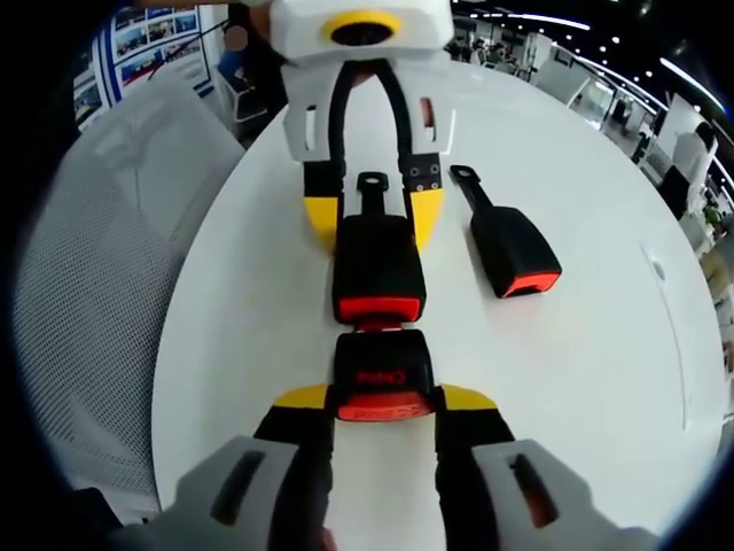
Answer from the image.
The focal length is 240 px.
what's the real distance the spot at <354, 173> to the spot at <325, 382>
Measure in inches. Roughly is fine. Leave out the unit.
8

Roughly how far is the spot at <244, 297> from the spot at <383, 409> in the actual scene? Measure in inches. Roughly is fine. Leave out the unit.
5

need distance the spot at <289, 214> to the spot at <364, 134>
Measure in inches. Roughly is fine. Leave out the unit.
7

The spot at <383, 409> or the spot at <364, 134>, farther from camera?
spot at <364, 134>

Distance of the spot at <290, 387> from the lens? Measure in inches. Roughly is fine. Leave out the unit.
5

